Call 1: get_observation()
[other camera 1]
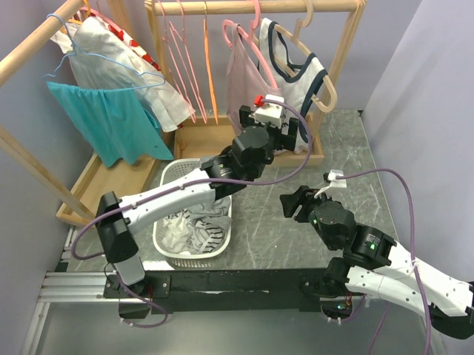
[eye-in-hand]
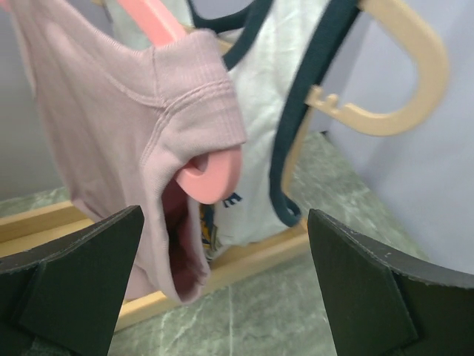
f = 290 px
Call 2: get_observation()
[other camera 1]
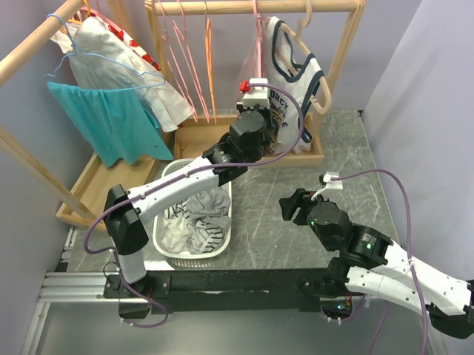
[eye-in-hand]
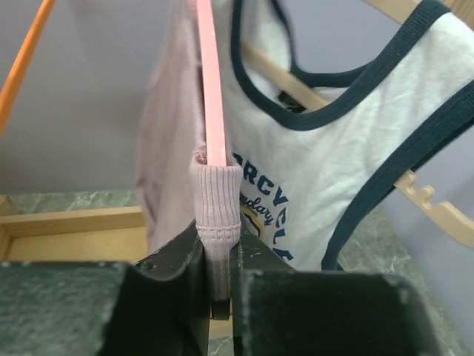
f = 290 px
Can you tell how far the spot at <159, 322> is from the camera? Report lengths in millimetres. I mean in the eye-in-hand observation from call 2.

43 mm.

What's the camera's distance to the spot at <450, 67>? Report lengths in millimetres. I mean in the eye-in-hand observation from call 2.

172 mm.

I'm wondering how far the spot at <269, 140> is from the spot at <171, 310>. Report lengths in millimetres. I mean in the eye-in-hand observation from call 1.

338 mm.

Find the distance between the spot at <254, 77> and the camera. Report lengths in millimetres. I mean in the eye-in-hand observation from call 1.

256 mm.

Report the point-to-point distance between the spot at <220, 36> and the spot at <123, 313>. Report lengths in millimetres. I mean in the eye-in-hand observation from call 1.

382 mm.

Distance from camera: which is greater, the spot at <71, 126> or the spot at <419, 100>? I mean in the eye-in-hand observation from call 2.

The spot at <71, 126>.

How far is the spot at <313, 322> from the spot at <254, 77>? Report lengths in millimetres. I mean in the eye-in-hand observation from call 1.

402 mm.

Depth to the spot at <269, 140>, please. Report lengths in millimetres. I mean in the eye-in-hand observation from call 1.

278 mm.

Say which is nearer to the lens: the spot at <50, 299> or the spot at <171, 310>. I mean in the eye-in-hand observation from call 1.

The spot at <50, 299>.

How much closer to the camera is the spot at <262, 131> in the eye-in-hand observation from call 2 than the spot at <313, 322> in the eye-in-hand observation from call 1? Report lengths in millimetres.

153 mm.

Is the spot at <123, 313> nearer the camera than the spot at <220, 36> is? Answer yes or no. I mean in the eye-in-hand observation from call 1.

No.

